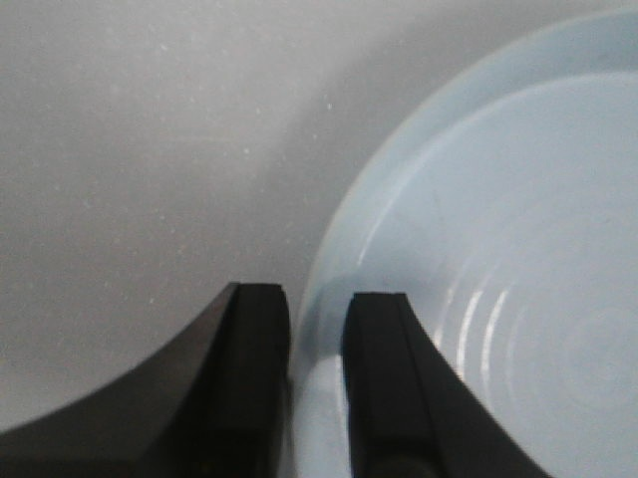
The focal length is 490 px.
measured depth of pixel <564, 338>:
0.136m
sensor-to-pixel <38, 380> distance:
0.120m
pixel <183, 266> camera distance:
0.122m
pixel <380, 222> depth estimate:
0.128m
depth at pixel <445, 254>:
0.131m
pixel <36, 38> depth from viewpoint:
0.113m
